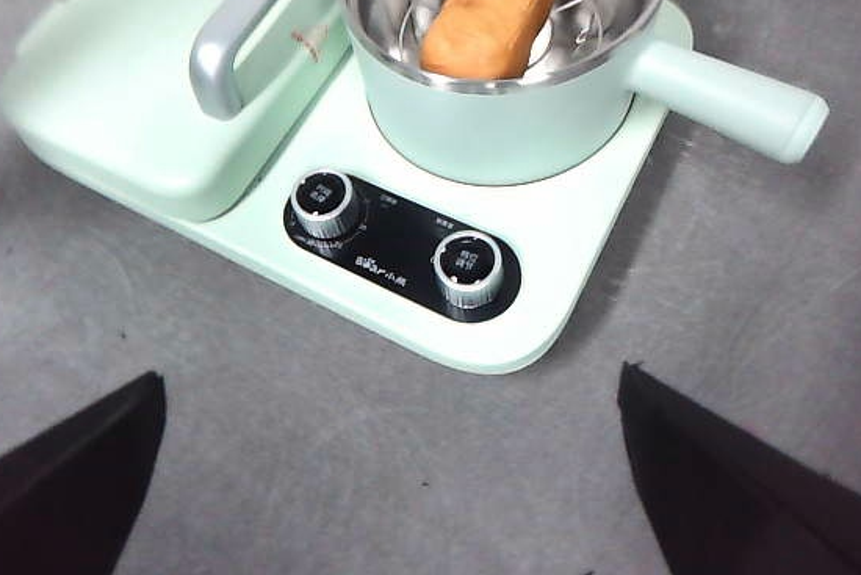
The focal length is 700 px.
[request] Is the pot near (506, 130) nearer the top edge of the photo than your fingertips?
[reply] Yes.
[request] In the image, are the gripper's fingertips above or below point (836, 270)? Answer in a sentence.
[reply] In the image, the gripper's fingertips are below point (836, 270).
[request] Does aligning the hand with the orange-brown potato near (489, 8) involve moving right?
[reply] Yes.
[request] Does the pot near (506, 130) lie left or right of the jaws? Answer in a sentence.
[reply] In this image, the pot near (506, 130) sits on the gripper's right.
